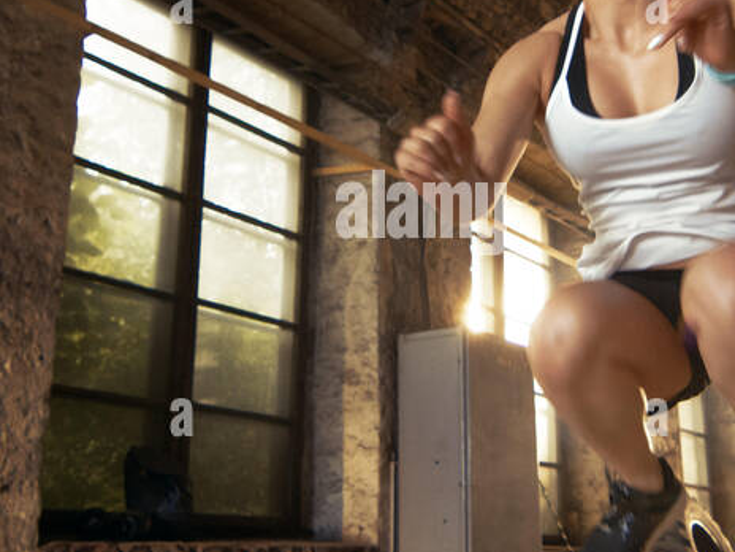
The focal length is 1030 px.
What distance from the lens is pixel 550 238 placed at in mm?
7939

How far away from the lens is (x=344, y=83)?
5805 mm

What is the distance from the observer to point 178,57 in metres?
4.99

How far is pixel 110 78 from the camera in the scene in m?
4.60

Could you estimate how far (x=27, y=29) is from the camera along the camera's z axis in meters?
3.94

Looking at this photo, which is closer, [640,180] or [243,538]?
[640,180]

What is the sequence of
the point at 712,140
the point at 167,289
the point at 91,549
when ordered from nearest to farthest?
the point at 712,140
the point at 91,549
the point at 167,289

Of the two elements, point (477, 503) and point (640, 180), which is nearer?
point (640, 180)

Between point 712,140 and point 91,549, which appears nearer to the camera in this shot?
point 712,140

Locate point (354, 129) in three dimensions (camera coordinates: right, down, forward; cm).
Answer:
(-7, -81, 580)

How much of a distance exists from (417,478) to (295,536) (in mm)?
666

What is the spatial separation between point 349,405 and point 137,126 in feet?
5.61

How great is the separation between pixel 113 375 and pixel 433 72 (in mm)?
2866

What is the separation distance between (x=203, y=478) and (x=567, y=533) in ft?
11.0

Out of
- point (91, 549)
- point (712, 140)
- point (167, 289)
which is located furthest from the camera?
point (167, 289)

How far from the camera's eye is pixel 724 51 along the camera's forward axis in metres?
1.09

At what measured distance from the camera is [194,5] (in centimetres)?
504

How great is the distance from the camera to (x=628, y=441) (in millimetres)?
1243

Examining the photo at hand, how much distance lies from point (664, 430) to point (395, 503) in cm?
362

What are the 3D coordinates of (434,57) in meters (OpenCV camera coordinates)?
(0.42, -1.31, 6.25)

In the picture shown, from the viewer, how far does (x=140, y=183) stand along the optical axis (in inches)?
183

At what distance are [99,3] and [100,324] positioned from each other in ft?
4.68

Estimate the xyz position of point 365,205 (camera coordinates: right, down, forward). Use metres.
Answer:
(0.00, -0.36, 5.38)
